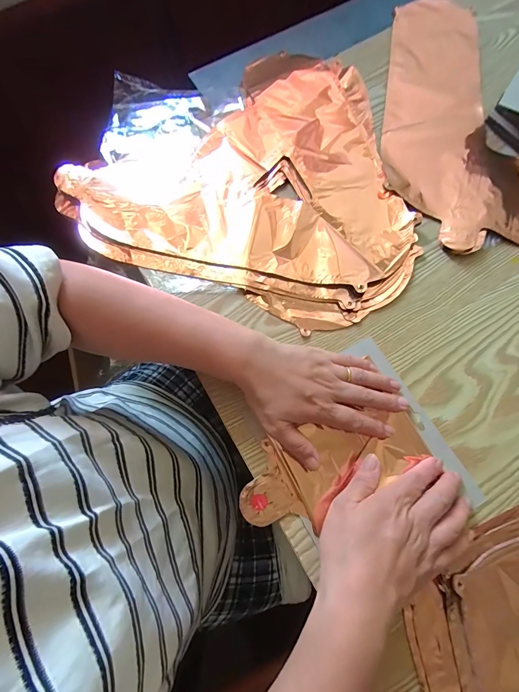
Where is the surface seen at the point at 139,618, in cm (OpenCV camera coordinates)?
(-8.5, 19.2, 22.7)

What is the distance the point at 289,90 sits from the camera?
45.3 cm

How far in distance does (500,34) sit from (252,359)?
0.642m

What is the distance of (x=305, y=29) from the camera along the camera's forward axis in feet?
1.707

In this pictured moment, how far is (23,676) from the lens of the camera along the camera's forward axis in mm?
161

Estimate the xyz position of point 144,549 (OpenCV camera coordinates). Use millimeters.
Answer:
(-99, 176, 277)

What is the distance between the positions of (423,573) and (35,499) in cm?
28.7

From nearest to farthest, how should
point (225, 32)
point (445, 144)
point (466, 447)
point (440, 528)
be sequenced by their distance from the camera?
point (440, 528) → point (466, 447) → point (445, 144) → point (225, 32)

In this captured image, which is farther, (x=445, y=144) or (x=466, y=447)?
(x=445, y=144)

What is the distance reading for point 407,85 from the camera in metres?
0.463

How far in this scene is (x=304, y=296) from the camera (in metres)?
0.371

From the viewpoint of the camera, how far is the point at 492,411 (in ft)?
1.098

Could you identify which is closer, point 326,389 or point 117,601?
point 117,601

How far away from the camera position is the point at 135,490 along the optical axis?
0.295 metres

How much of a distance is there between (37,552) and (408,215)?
460 mm

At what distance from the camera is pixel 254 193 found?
1.335 ft

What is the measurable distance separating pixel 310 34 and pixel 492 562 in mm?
755

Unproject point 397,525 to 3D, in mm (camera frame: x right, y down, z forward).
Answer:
(110, 143, 256)

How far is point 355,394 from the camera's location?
312mm

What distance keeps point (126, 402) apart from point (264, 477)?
0.235 meters

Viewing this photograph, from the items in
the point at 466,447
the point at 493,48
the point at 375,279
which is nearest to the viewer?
the point at 466,447

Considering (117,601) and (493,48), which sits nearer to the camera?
(117,601)

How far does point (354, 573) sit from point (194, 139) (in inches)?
20.27
